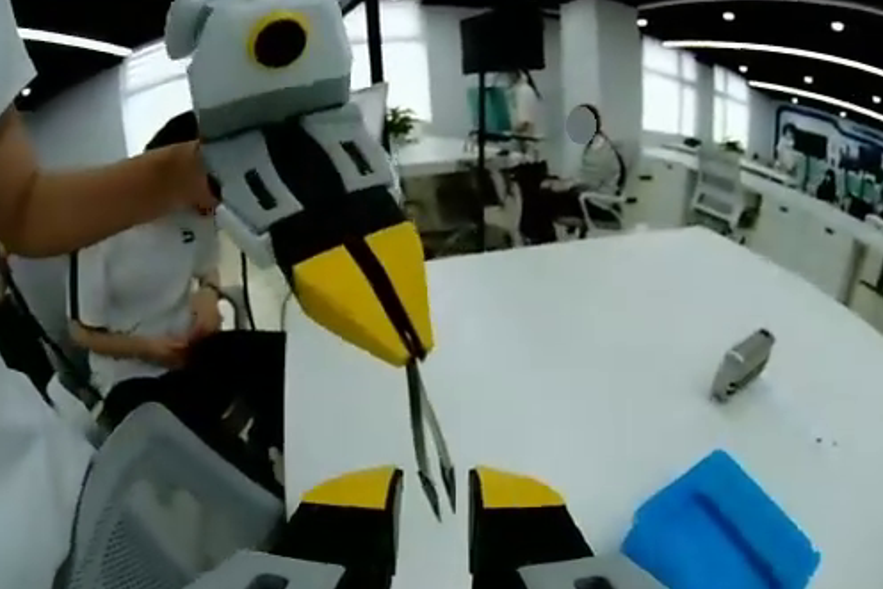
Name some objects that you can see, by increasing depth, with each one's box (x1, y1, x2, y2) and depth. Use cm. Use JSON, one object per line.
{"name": "small gray metal object", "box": [712, 329, 774, 402], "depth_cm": 32.5}
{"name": "black monitor", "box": [461, 7, 545, 75], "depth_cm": 147.8}
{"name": "white office chair", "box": [579, 192, 628, 238], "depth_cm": 203.6}
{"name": "white office chair", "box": [689, 146, 746, 238], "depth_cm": 212.0}
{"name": "white office chair", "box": [482, 169, 523, 247], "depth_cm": 236.1}
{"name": "green potted plant", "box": [385, 107, 417, 148], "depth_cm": 285.4}

